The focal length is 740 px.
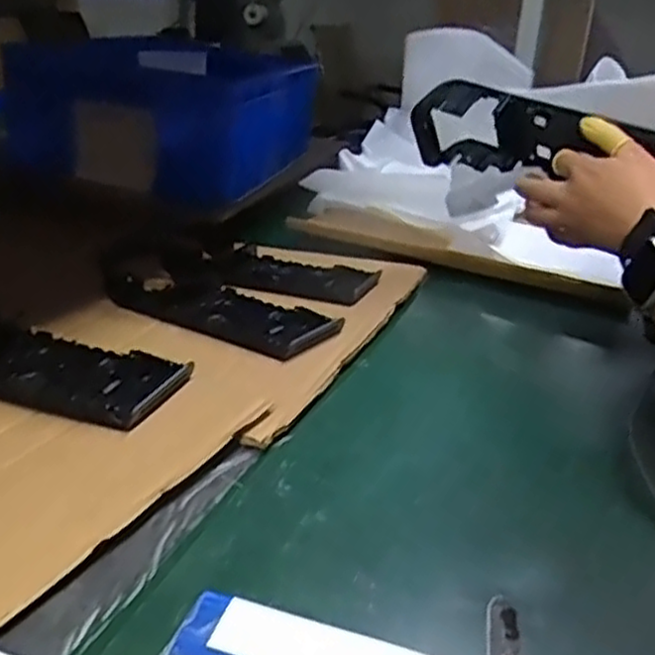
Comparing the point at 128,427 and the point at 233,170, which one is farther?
the point at 233,170

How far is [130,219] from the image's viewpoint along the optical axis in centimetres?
75.8

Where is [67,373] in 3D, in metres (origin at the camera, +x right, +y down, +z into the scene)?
(-0.171, 0.030, 0.485)

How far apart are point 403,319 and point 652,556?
1.077 feet

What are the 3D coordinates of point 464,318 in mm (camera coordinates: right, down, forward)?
(133, -9, 724)

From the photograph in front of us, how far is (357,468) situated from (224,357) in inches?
6.15

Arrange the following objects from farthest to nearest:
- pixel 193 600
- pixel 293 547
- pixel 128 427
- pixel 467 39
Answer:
pixel 467 39, pixel 128 427, pixel 293 547, pixel 193 600

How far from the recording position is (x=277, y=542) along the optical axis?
1.227 ft

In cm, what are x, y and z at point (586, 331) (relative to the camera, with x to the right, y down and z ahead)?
(24.3, 0.4, 69.8)

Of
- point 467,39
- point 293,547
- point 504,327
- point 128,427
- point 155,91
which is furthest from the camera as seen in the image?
point 467,39

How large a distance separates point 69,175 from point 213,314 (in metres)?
0.42

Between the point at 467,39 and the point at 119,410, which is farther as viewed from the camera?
the point at 467,39

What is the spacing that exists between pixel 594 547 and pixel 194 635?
0.755 feet

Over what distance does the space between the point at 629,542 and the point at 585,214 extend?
0.26 m

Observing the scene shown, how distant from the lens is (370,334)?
61.8 cm

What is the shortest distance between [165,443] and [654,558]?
278mm

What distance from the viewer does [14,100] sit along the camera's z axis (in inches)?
35.61

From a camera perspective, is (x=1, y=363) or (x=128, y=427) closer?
(x=128, y=427)

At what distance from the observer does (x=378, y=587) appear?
0.35 m

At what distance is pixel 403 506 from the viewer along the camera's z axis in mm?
425

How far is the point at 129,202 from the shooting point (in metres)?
0.79

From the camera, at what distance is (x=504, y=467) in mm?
501

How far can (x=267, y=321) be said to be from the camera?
0.60m
